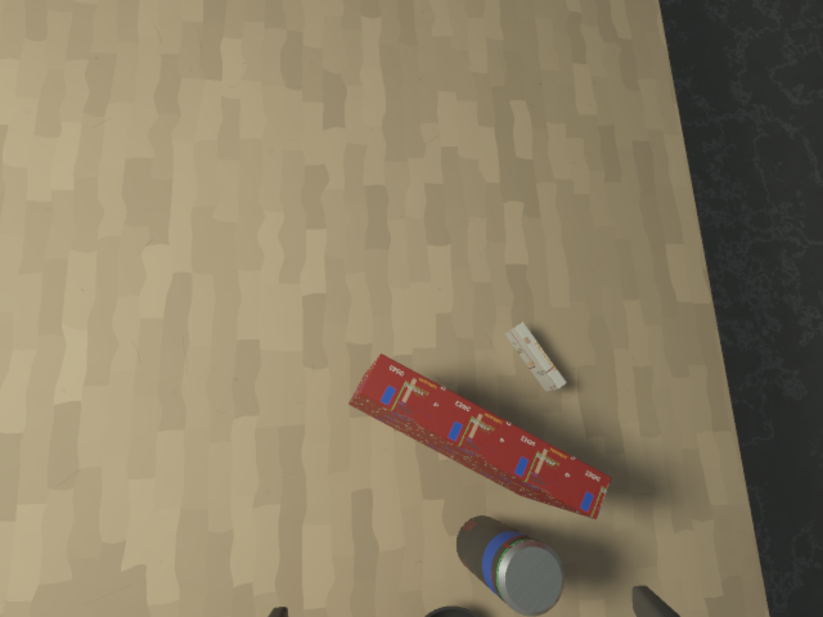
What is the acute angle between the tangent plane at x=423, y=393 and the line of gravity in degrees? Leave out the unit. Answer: 90
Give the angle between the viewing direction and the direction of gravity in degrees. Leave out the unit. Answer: 16
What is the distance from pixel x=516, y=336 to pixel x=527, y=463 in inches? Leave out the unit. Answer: 7.3
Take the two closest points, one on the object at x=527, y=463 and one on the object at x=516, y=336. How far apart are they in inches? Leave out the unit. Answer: 3.0
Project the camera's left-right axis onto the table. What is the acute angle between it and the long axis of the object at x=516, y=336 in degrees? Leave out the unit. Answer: 55
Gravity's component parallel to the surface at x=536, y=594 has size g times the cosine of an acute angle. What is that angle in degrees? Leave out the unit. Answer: 90
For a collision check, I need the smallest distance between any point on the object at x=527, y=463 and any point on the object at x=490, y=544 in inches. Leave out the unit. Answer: 1.3
